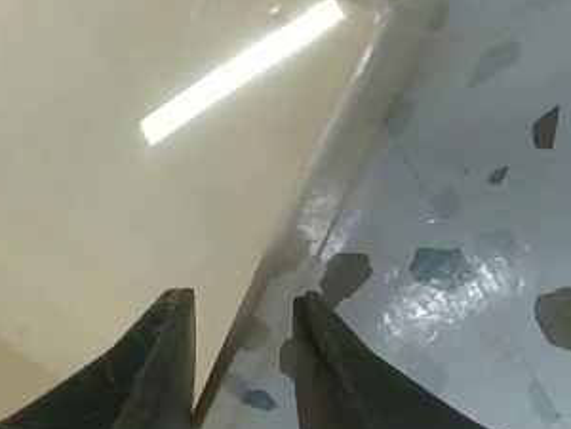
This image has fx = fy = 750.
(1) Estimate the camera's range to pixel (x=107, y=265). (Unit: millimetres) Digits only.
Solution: 224
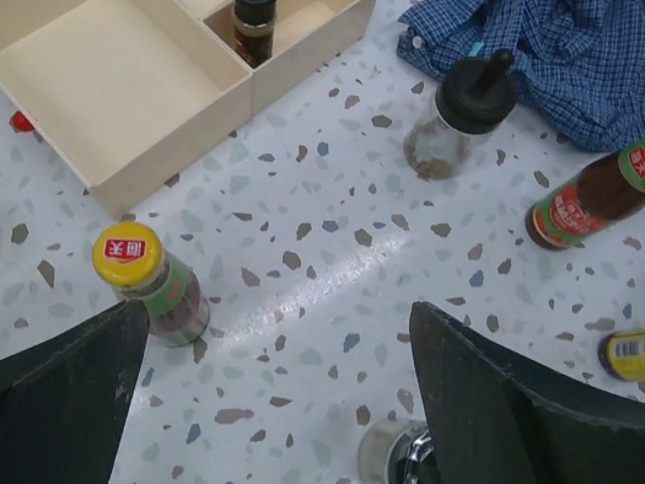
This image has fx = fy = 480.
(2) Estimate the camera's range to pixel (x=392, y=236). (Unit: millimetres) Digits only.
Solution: 457
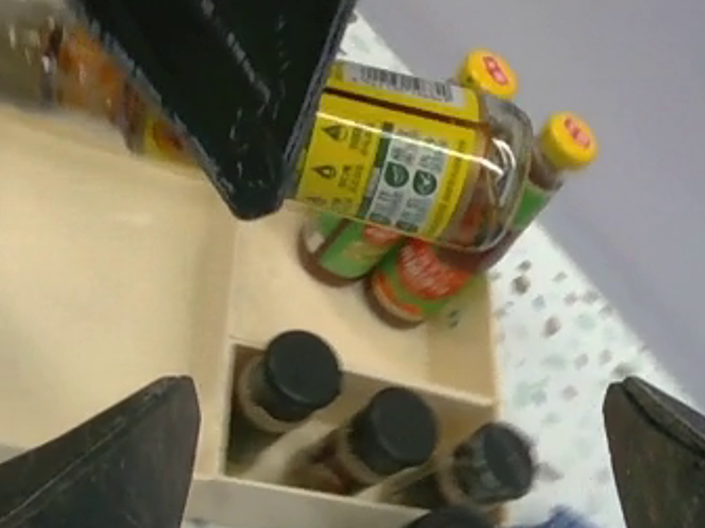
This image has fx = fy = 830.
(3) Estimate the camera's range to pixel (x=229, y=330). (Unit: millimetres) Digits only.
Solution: 423
